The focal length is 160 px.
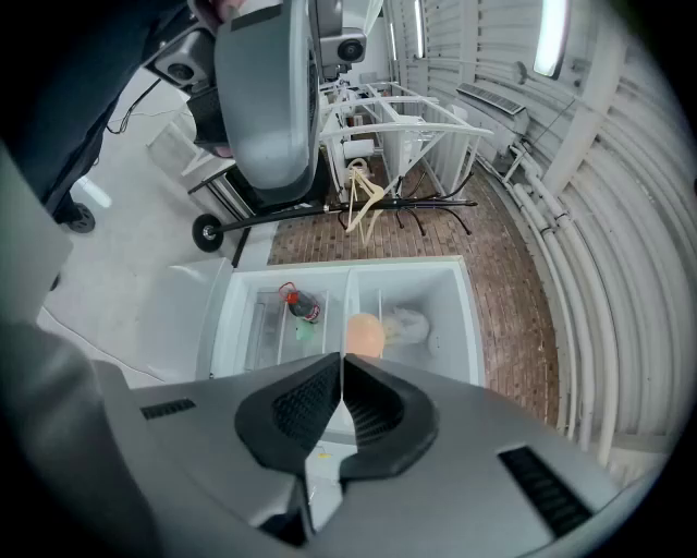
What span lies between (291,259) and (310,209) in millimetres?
499

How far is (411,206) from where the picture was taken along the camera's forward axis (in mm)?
756

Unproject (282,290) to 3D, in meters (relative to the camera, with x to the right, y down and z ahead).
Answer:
(-0.251, 0.060, 0.608)

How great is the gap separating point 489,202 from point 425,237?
88.7 centimetres

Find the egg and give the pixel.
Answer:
(365, 336)

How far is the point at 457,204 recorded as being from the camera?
0.697 meters

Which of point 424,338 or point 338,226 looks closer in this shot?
point 424,338

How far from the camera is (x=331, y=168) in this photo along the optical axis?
41.74 inches

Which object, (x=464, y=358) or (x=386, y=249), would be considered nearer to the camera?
(x=464, y=358)

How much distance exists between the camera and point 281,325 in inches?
23.94

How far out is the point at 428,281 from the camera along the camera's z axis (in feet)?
1.780

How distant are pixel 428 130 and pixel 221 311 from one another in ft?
4.336

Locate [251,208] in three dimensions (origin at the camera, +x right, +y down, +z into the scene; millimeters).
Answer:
(-846, -579, 1267)

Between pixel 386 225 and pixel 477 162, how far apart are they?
1687 millimetres

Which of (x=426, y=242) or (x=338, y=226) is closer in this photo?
(x=426, y=242)

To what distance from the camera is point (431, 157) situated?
4.570 ft

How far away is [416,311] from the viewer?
733 millimetres

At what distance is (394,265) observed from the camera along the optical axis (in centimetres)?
48.3
